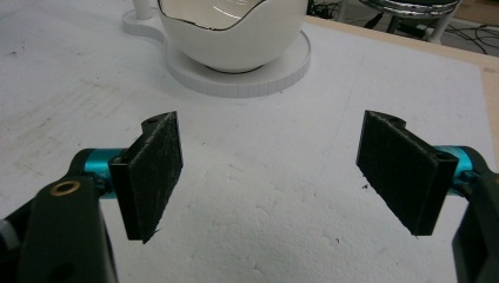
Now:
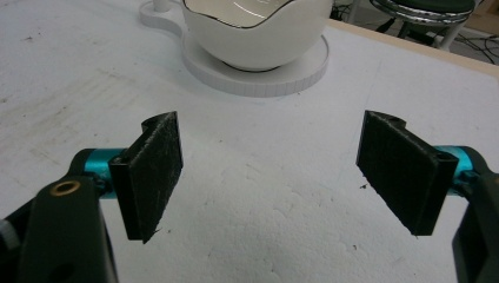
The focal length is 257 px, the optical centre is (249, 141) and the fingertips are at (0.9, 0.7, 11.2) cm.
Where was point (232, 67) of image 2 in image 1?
[214, 70]
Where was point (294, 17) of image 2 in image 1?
[269, 16]
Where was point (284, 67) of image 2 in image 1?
[265, 67]
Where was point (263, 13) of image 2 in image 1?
[239, 14]
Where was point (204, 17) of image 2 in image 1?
[180, 21]
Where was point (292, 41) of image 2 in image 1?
[269, 41]
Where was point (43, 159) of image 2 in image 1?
[26, 172]
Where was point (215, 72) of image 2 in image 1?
[198, 76]
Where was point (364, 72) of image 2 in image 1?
[346, 67]
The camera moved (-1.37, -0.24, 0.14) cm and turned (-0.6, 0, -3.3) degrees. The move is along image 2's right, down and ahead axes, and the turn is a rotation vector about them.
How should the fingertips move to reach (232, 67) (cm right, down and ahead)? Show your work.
Match in image 1: (214, 70)
Lens distortion: small
With the camera's turn undone = (214, 70) rotated by (0.6, 0, 3.3) degrees = (218, 65)
Shift in x = 218 − 232 = -14 px
Pixels from centre = 218 − 249 = -31 px
Depth = (focal length × move right − pixels from centre × move ahead) / shift = (257 × (-1.37) − (-31) × 0.14) / (-14) = (-352.09 − (-4.34)) / (-14) = -347.75 / (-14) = 24.8 cm
Right of the camera = (x − centre x) × depth / focal length = (232 − 249) × 24.8 / 257 = -1.6 cm
Down from the camera = (y − centre y) × depth / focal length = (67 − 141) × 24.8 / 257 = -7.1 cm
Offset = (right, down, depth) − fingertips = (-1.6, -7.1, 24.8) − (0.9, 0.7, 11.2) = (-2.5, -7.8, 13.6) cm
Between the fingers? no
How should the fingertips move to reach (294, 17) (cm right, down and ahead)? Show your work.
Match in image 1: (269, 16)
Lens distortion: small
With the camera's turn undone = (269, 16) rotated by (0.6, 0, 3.3) degrees = (276, 14)
Shift in x = 276 − 294 = -18 px
Pixels from centre = 276 − 249 = 27 px
Depth = (focal length × move right − pixels from centre × move ahead) / shift = (257 × (-1.37) − 27 × 0.14) / (-18) = (-352.09 − 3.78) / (-18) = -355.87 / (-18) = 19.8 cm
Right of the camera = (x − centre x) × depth / focal length = (294 − 249) × 19.8 / 257 = 3.5 cm
Down from the camera = (y − centre y) × depth / focal length = (17 − 141) × 19.8 / 257 = -9.6 cm
Offset = (right, down, depth) − fingertips = (3.5, -9.6, 19.8) − (0.9, 0.7, 11.2) = (2.6, -10.3, 8.6) cm
Between the fingers? no
